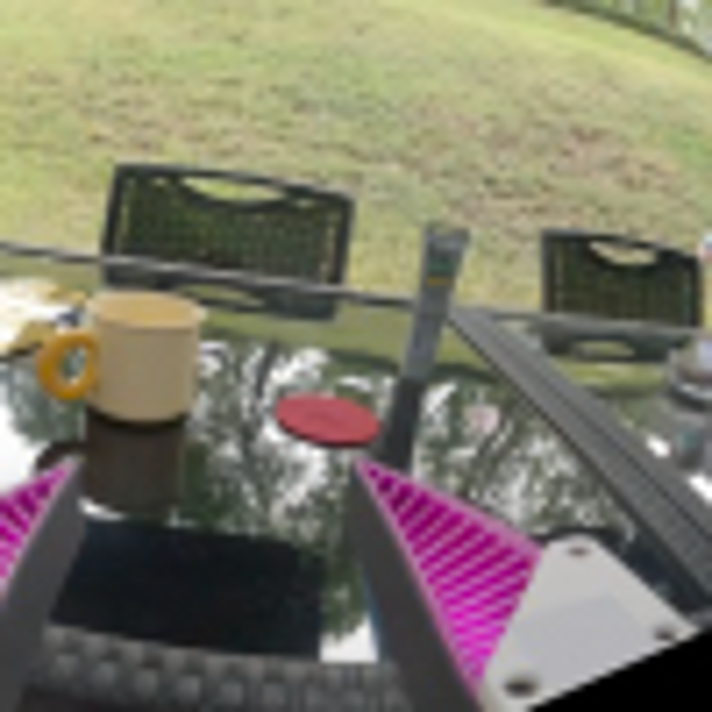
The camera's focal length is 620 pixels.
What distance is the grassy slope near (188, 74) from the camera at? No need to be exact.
348 centimeters.
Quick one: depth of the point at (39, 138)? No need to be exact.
302 centimeters.
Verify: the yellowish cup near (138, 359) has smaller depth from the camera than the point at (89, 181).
Yes.
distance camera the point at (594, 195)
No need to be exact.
385 centimeters.
